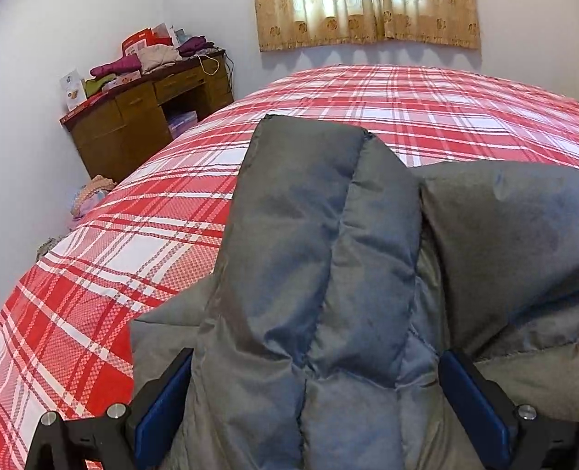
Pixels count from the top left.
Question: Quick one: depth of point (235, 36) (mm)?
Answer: 1724mm

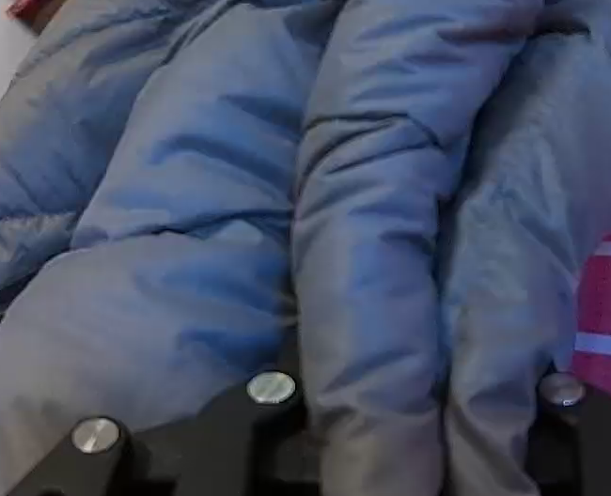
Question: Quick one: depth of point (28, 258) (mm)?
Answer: 171mm

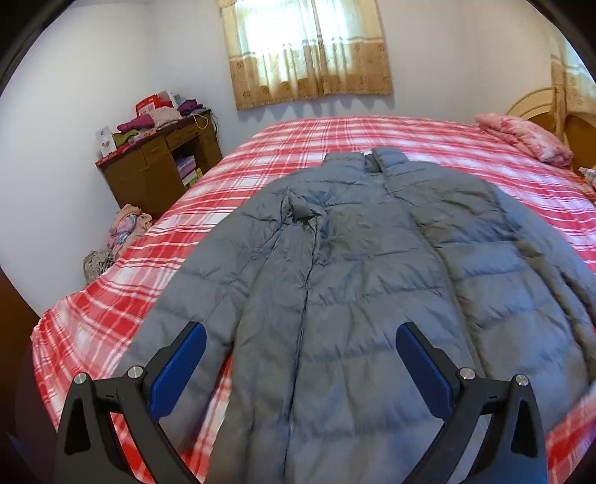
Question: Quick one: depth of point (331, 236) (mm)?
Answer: 316mm

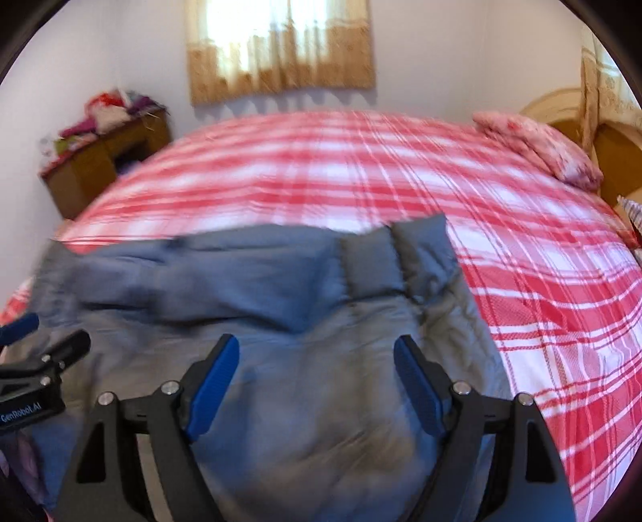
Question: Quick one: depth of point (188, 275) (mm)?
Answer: 153mm

